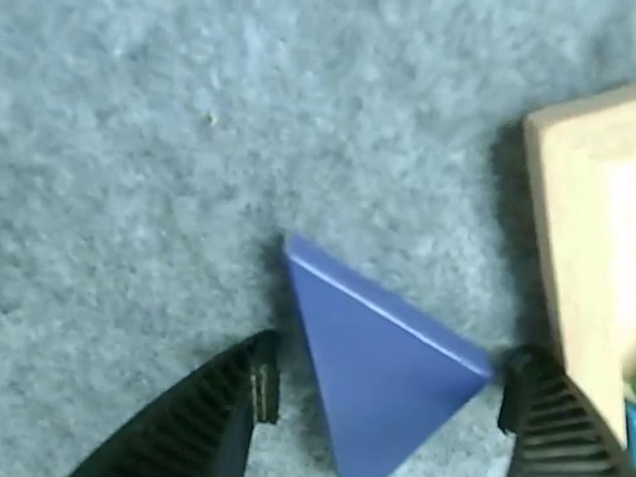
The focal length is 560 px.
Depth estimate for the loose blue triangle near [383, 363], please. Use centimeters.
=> 10.5 cm
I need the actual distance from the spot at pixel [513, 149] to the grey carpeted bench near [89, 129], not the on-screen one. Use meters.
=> 0.073 m
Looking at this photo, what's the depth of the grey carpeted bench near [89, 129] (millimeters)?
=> 97 mm
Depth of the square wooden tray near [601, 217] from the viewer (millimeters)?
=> 93 mm
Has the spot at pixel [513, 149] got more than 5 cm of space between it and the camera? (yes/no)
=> Yes
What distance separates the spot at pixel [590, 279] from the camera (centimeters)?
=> 9.8 cm
